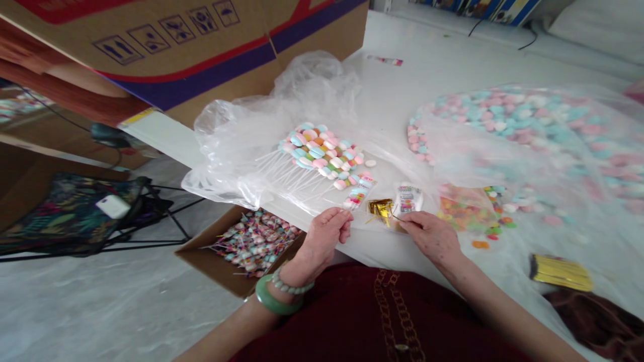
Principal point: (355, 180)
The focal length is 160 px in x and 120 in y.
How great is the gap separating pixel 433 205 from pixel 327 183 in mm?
245

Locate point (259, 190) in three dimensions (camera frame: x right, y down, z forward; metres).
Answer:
(-0.177, 0.024, 0.298)

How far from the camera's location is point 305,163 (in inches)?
12.77

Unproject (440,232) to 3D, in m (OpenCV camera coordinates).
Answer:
(0.129, 0.104, 0.244)

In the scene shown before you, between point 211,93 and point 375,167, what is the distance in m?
0.41

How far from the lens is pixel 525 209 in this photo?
1.174 feet

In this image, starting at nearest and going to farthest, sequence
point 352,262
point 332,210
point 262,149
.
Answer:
1. point 332,210
2. point 352,262
3. point 262,149

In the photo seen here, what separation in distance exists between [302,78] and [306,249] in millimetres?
487

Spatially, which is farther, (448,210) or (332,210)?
(448,210)

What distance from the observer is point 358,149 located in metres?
0.40

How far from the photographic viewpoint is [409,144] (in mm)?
425

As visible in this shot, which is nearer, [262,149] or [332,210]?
[332,210]

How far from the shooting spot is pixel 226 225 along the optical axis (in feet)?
2.03

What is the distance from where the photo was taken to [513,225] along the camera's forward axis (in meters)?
0.34

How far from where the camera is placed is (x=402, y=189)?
0.37 m

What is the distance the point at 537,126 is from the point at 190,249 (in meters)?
1.08

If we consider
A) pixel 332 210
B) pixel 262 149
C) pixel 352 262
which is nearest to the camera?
pixel 332 210

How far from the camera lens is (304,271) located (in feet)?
0.71

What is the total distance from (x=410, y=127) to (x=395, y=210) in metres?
0.29

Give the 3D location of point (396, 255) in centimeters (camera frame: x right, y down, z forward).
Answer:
(8.0, 19.4, 31.9)

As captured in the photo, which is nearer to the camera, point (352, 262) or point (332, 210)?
point (332, 210)

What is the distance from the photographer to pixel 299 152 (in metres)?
0.33

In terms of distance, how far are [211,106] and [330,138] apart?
23.6 cm
